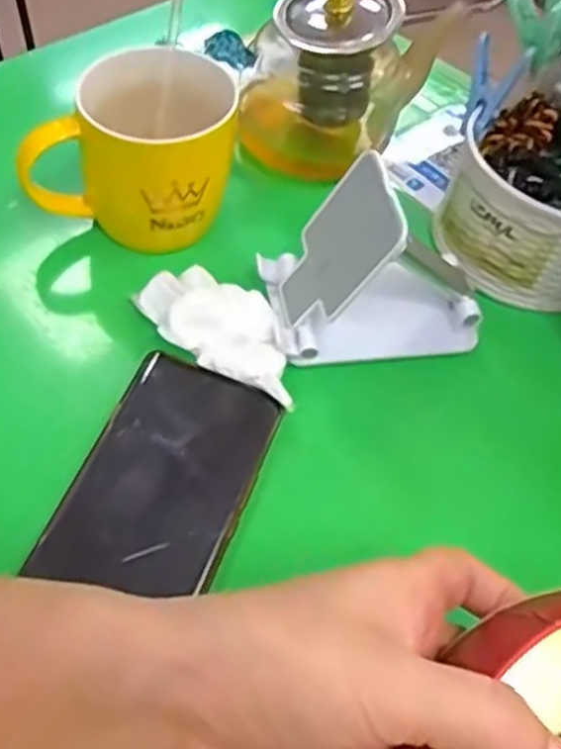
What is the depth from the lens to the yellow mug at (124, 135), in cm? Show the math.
Edge pixels: (17, 150), (234, 148)
Real span parallel to the image plane ≈ 12.5 cm
Span in pixels = √((234 - 17)² + (150 - 148)²) = 217 px
Focal length ≈ 760 px
Distance = focal length × real span / span in pixels = 760 × 12.5 / 217 = 43.8 cm
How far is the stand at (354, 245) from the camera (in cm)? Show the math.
Edge pixels: (344, 173), (471, 351)
Real span parallel to the image plane ≈ 11.2 cm
Span in pixels = √((471 - 344)² + (351 - 173)²) = 219 px
Distance = focal length × real span / span in pixels = 760 × 11.2 / 219 = 38.9 cm
